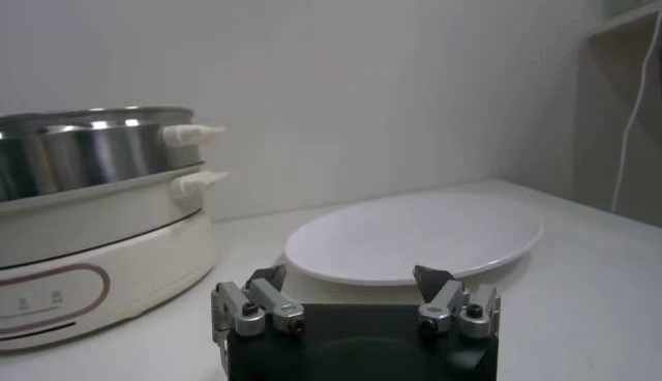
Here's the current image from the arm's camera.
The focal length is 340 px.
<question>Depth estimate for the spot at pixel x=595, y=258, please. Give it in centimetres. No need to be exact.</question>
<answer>Maybe 34 cm.</answer>
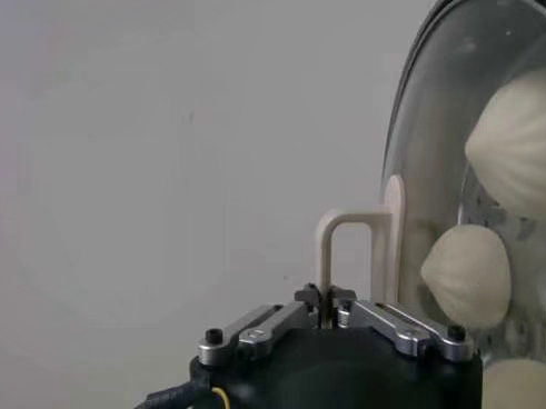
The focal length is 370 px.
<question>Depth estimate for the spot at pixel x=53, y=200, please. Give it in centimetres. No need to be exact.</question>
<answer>Maybe 51 cm.</answer>
